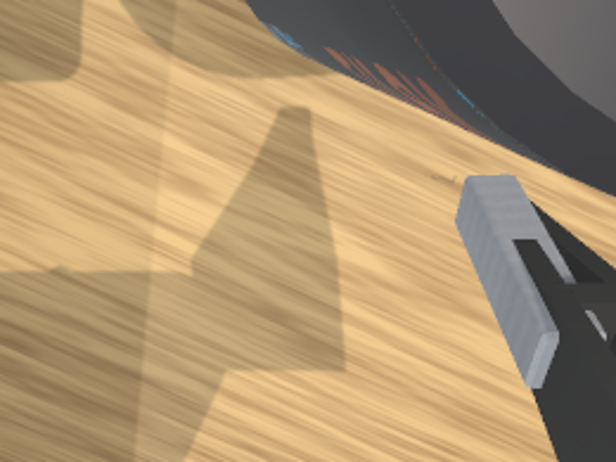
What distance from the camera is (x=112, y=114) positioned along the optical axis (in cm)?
16.6

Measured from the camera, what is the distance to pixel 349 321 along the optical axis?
189 mm

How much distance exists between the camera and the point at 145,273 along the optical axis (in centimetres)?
17.8

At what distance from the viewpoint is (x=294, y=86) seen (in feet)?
0.562

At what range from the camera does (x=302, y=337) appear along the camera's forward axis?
18.9 centimetres
